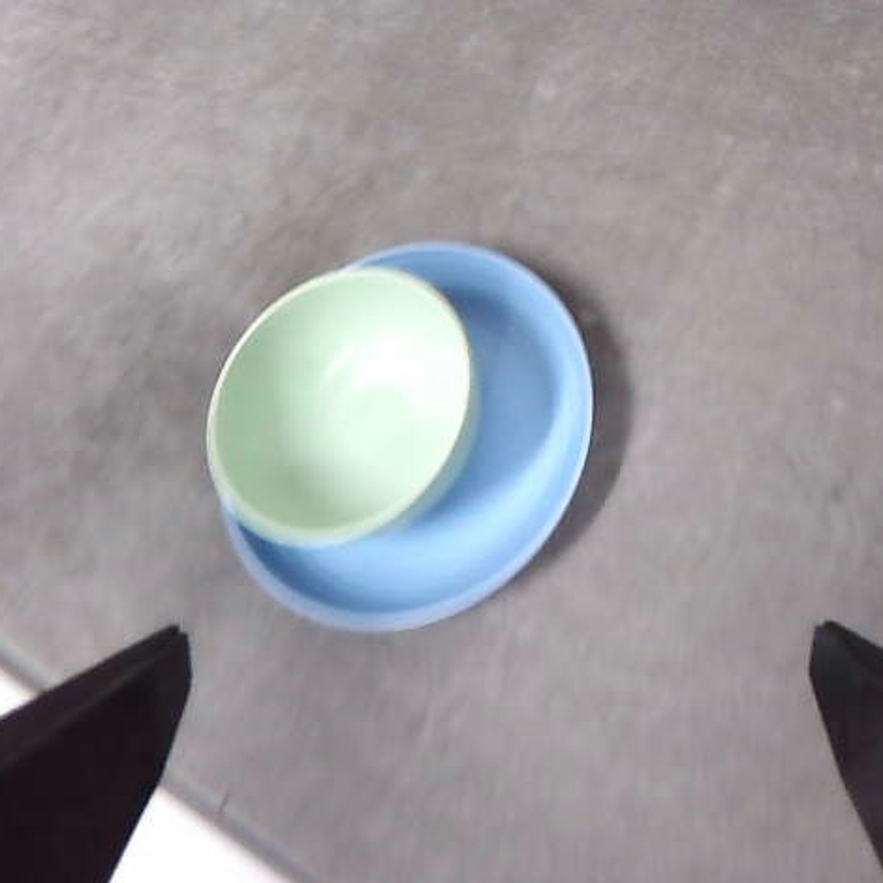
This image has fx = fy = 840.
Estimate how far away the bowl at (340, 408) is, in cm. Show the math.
Actual size ≈ 13.0 cm
Opposite edges: (340, 271), (340, 542)
Apparent size = 542 - 271 = 271 px
Depth = focal length × actual size / apparent size = 840 × 13.0 / 271 = 40.3 cm
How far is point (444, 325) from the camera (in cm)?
38.3
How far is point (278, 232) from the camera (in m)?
0.509
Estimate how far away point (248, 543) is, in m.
0.422
